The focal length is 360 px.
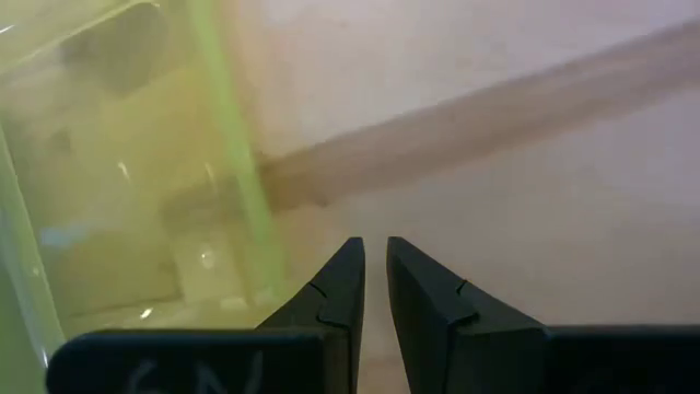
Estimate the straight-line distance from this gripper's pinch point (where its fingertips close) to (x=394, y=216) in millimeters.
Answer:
14

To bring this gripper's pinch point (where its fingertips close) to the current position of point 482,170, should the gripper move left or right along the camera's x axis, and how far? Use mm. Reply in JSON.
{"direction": "right", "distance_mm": 28}

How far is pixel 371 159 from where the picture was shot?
0.372 ft

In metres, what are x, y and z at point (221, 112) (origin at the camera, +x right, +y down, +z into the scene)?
(-0.048, -0.032, 0.133)

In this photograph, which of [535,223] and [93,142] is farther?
[93,142]

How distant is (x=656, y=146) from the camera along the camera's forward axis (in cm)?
8.6

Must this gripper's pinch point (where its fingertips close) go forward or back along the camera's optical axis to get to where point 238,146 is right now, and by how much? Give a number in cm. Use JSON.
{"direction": "forward", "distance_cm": 2.3}

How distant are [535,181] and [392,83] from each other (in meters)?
0.050

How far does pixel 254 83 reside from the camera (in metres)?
0.126

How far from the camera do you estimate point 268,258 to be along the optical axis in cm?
13.4

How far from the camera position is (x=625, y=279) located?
92 mm

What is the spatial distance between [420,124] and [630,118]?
5.2 centimetres

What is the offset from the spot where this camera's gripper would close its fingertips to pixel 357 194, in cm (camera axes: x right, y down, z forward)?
(-0.8, -2.0, 0.8)

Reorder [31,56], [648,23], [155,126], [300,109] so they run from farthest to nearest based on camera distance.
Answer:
[31,56] > [155,126] > [300,109] > [648,23]

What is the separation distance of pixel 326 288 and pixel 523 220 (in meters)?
0.061

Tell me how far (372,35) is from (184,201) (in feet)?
0.327

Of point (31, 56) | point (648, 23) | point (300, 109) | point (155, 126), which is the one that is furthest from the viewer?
point (31, 56)

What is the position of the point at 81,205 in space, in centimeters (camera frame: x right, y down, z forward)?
(-13.0, 0.4, 17.1)

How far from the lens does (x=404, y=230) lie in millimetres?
112

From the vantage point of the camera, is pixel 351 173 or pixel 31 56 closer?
pixel 351 173

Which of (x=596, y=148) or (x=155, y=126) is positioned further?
(x=155, y=126)

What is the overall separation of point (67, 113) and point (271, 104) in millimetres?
116

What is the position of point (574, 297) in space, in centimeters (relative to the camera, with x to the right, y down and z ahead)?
(6.2, 2.7, 9.7)

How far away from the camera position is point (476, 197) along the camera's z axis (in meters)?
0.103

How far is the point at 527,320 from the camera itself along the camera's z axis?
62mm

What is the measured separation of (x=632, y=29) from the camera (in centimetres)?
8.5

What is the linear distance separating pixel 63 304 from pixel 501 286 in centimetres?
21.5
